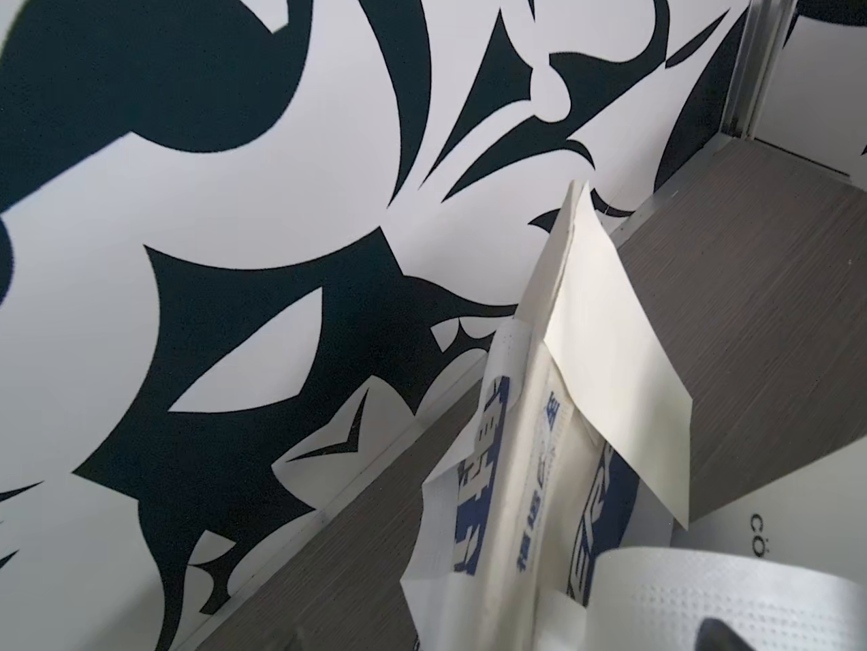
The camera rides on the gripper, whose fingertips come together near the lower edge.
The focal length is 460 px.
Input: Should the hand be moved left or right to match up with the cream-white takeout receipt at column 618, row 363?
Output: Right, no doubt.
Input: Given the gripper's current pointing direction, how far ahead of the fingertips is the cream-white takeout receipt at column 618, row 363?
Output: Estimated 4.0 inches.
